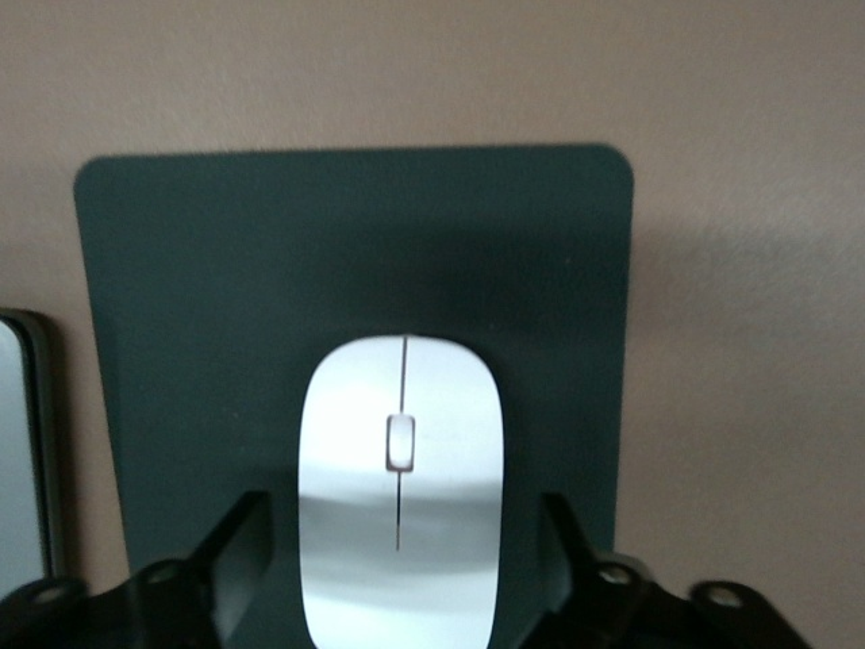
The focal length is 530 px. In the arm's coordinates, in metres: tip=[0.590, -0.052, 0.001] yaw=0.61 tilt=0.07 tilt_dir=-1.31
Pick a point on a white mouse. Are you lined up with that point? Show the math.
White mouse: at (402, 473)
Going straight down, the gripper lands at: (403, 528)
Error right in the picture ~ 0.001 m
Error up in the picture ~ 0.022 m
Picture right, in the arm's axes = (cos(yaw), sin(yaw)) = (cos(0.61), sin(0.61)) = (0.820, 0.573)
Picture up, in the arm's axes = (-sin(yaw), cos(yaw)) = (-0.573, 0.820)
Move = error right * picture right + error up * picture up = 0.001 * (0.820, 0.573) + 0.022 * (-0.573, 0.820) = (-0.012, 0.019) m
Target = tip + move = (0.590, -0.052) + (-0.012, 0.019) = (0.578, -0.033) m
Length of the move = sqrt((-0.012)**2 + 0.019**2) = 0.022 m
Lined up (within 0.02 m)? 0.022 >= 0.02, so no
